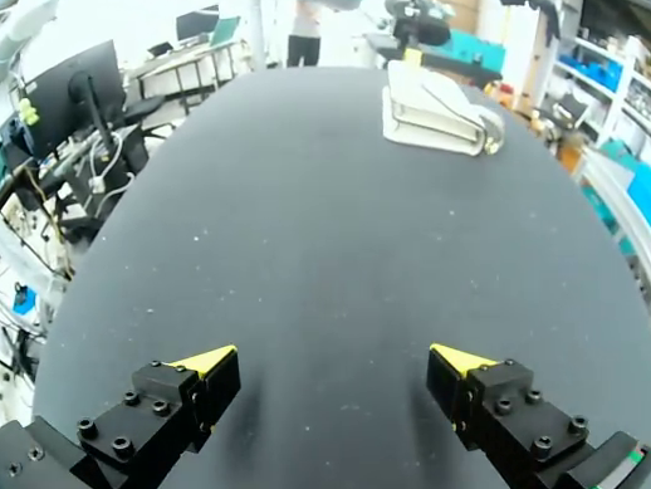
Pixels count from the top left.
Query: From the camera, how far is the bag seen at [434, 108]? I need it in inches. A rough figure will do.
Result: 11 in
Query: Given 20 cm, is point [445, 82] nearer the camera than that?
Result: no
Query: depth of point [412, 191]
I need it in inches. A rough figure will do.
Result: 10 in
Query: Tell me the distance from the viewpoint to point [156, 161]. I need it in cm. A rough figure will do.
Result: 30 cm
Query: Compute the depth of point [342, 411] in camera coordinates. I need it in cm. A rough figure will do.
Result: 13 cm
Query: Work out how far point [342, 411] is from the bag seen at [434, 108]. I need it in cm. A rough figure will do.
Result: 33 cm
